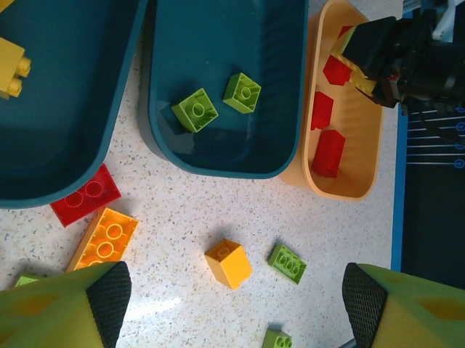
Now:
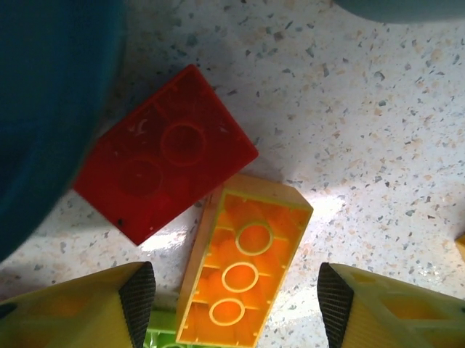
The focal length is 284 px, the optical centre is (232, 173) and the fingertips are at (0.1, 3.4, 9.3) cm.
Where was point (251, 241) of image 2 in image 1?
[112, 232]
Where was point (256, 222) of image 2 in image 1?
[116, 223]
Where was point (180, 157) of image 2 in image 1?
[91, 193]
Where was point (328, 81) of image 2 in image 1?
[150, 177]
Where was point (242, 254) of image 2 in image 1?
[108, 238]
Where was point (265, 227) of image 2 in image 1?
[119, 226]
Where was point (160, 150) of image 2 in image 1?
[84, 190]
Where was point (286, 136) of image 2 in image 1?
[132, 196]
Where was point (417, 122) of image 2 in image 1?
[184, 198]
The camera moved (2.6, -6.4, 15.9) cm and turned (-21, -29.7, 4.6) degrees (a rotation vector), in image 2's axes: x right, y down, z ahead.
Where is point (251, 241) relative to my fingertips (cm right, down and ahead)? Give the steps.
Match in image 1: (112, 232)
Lens distortion: small
Without the rotation = (112, 232) rotated by (21, 29.7, -4.6) degrees = (268, 127)
Shift in y = 127 − 241 = -114 px
Pixels from centre = 127 − 173 = -46 px
Depth = (focal length × move down − pixels from centre × move ahead) / shift = (284 × (-6.4) − (-46) × 15.9) / (-114) = (-1817.6 − (-731.4)) / (-114) = -1086.2 / (-114) = 9.5 cm
Right of the camera = (x − centre x) × depth / focal length = (251 − 232) × 9.5 / 284 = 0.6 cm
Down from the camera = (y − centre y) × depth / focal length = (241 − 173) × 9.5 / 284 = 2.3 cm
From the fingertips = (right, down, depth) − fingertips = (0.6, 2.3, 9.5) − (0.1, 3.4, 9.3) = (0.5, -1.1, 0.2) cm
Between the fingers? maybe
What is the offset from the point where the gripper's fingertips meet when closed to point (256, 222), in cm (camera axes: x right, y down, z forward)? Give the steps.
Match in image 1: (116, 223)
Lens distortion: small
Without the rotation = (116, 223) rotated by (21, 29.7, -4.6) degrees = (271, 118)
Shift in y = 118 − 222 = -104 px
Pixels from centre = 118 − 173 = -55 px
Depth = (focal length × move down − pixels from centre × move ahead) / shift = (284 × (-6.4) − (-55) × 15.9) / (-104) = (-1817.6 − (-874.5)) / (-104) = -943.1 / (-104) = 9.1 cm
Right of the camera = (x − centre x) × depth / focal length = (256 − 232) × 9.1 / 284 = 0.8 cm
Down from the camera = (y − centre y) × depth / focal length = (222 − 173) × 9.1 / 284 = 1.6 cm
From the fingertips = (right, down, depth) − fingertips = (0.8, 1.6, 9.1) − (0.1, 3.4, 9.3) = (0.7, -1.8, -0.2) cm
Between the fingers? maybe
